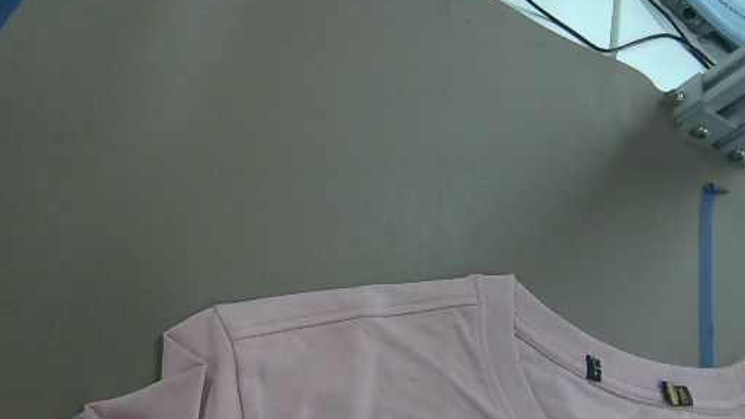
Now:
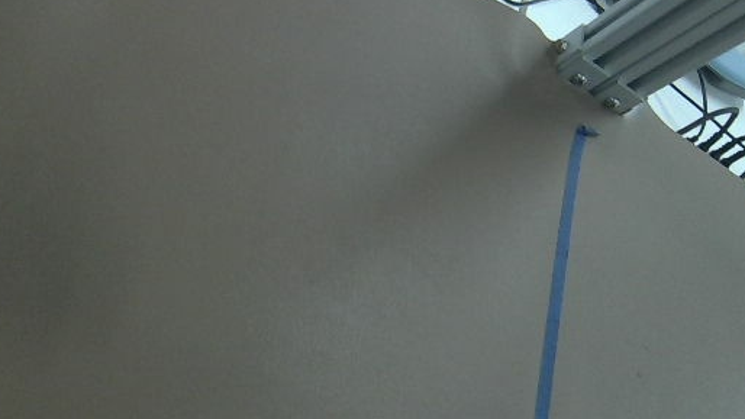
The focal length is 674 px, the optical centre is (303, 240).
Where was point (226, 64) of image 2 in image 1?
[330, 147]
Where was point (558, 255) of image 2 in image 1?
[701, 331]
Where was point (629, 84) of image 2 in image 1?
out of view
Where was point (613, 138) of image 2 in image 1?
[743, 194]
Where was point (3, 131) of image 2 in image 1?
[107, 238]
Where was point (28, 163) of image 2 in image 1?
[134, 271]
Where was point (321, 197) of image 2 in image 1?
[440, 285]
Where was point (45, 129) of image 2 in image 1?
[150, 233]
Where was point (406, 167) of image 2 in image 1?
[527, 244]
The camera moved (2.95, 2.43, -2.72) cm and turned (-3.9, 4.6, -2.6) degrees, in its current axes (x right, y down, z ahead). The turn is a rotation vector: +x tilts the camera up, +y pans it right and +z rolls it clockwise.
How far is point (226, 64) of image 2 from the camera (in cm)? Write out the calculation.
In image 1: (330, 147)
Lens distortion: small
Corrected for the turn = (330, 147) rotated by (3.9, -4.6, 2.6) degrees = (281, 100)
Parallax in x = 281 − 226 = 55 px
Pixels from centre = 281 − 303 = -22 px
Depth = (focal length × move right − pixels from centre × move ahead) / parallax = (674 × 2.95 − (-22) × (-2.72)) / 55 = (1988.3 − 59.84) / 55 = 1928.46 / 55 = 35.1 cm
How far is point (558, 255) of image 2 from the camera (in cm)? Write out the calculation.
In image 1: (701, 331)
Lens distortion: small
Corrected for the turn = (701, 331) rotated by (3.9, -4.6, 2.6) degrees = (625, 298)
Parallax in x = 625 − 558 = 67 px
Pixels from centre = 625 − 303 = 322 px
Depth = (focal length × move right − pixels from centre × move ahead) / parallax = (674 × 2.95 − 322 × (-2.72)) / 67 = (1988.3 − (-875.84)) / 67 = 2864.14 / 67 = 42.7 cm
